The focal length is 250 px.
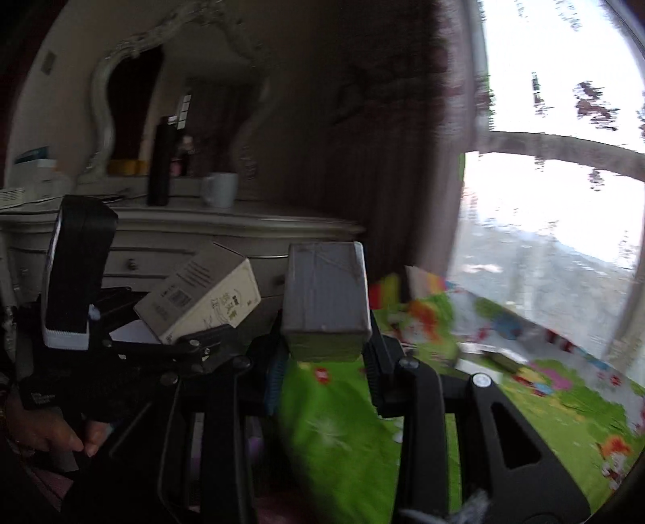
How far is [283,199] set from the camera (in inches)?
39.22

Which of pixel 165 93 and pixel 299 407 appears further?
pixel 165 93

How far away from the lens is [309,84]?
0.89 m

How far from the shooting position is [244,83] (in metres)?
0.86

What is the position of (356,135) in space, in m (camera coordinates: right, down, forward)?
(0.112, -0.424, 0.828)

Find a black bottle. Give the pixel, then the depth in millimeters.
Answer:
(161, 161), 455 millimeters

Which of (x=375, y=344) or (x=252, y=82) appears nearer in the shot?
(x=375, y=344)

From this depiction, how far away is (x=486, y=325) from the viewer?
0.54 metres

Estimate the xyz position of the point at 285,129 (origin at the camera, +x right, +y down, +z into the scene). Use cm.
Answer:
(-16.3, -49.7, 91.1)

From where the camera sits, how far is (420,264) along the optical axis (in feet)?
1.91

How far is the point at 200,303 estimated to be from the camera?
0.519 feet

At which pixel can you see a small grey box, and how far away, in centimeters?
[327,298], 9.1 centimeters

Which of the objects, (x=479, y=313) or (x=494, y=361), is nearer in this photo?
(x=494, y=361)

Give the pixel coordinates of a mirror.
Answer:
(133, 105)

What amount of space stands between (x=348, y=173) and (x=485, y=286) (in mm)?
600

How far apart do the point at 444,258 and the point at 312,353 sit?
63.3 centimetres

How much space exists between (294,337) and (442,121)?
624 millimetres

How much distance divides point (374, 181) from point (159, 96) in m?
2.06

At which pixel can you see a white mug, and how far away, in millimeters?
[220, 189], 552 millimeters

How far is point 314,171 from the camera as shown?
1021mm

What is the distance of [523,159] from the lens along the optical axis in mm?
511
